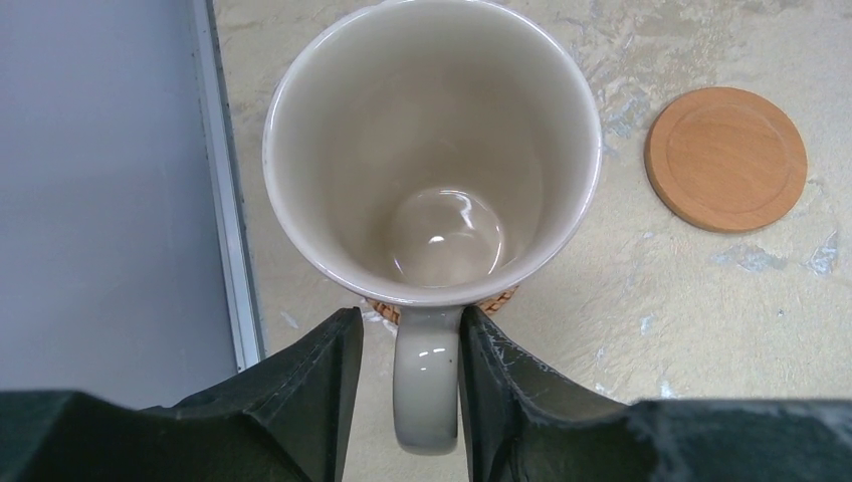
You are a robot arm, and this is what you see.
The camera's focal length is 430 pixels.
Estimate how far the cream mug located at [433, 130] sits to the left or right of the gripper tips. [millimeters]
8 mm right
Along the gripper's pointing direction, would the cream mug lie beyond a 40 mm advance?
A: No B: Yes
B
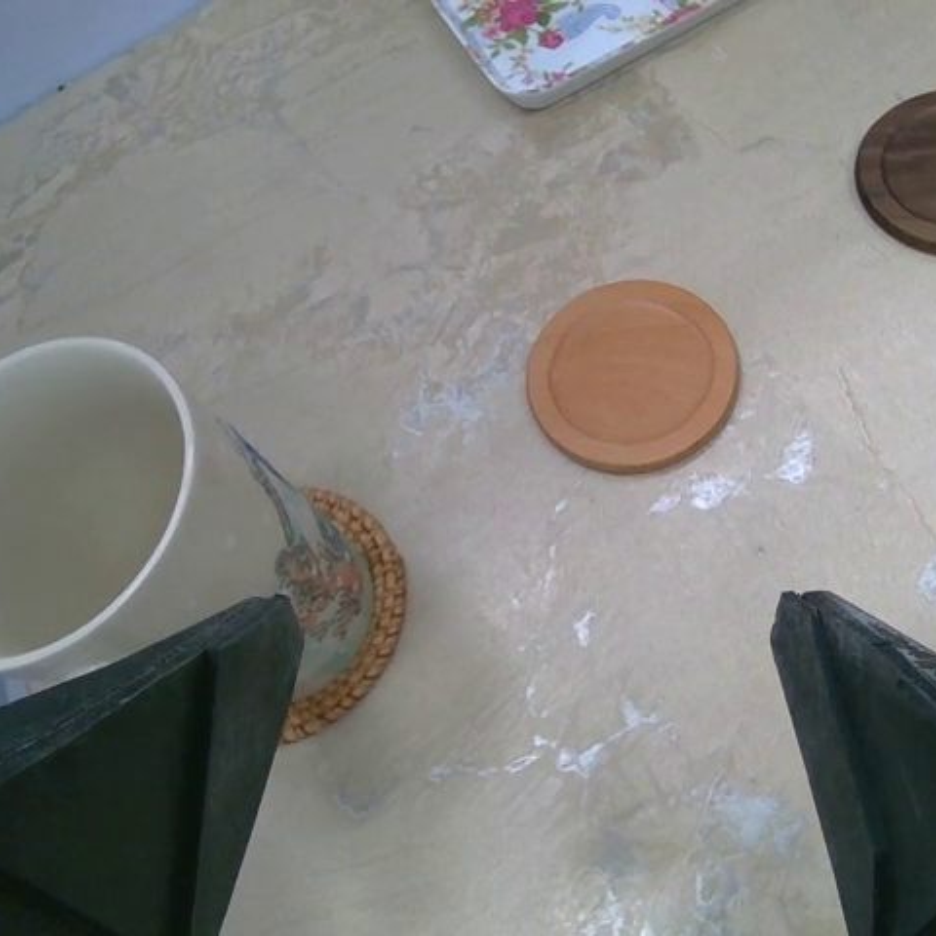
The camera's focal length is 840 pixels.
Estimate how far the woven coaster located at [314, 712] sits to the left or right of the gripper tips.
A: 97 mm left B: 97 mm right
A
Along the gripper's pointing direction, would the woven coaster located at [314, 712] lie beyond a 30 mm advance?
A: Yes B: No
A
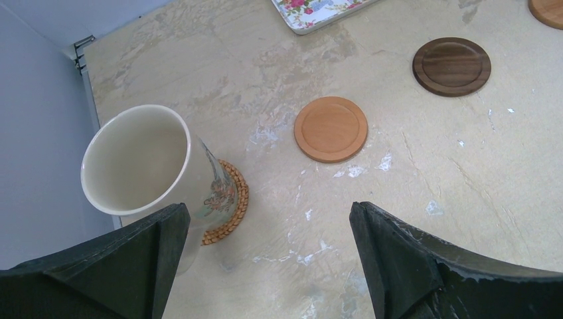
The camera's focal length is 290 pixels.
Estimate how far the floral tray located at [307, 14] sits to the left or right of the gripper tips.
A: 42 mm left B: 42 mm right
B
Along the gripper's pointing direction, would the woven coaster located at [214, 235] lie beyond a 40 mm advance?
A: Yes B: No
A
